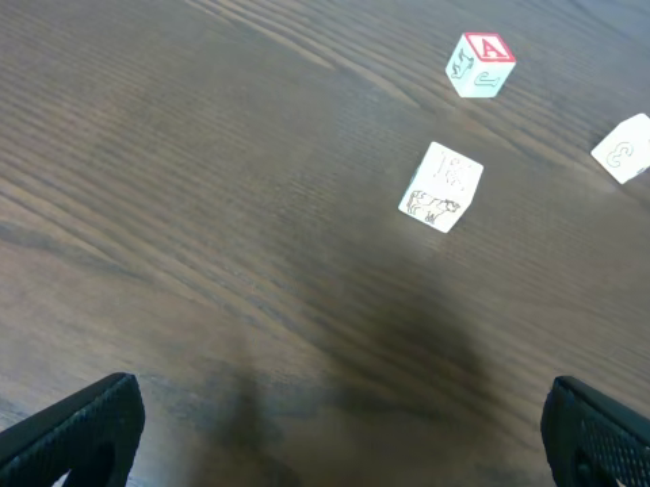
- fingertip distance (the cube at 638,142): 28.4 cm
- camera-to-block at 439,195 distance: 21.9 cm
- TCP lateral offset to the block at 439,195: right: 5.0 cm
